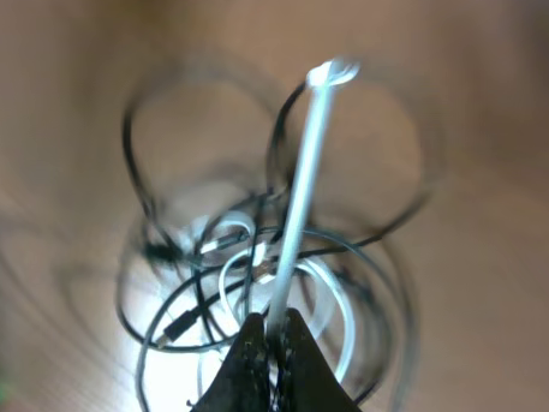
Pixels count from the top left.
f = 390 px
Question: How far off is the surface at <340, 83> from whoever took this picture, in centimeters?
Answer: 31.1 centimeters.

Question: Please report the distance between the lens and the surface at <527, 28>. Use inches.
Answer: 11.6 inches.

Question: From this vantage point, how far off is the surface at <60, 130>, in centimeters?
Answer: 34.6 centimeters.

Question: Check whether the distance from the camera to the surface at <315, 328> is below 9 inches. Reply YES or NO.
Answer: NO.

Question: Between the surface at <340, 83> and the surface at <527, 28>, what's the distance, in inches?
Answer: 5.6 inches.

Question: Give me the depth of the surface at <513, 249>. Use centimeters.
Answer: 29.2 centimeters.

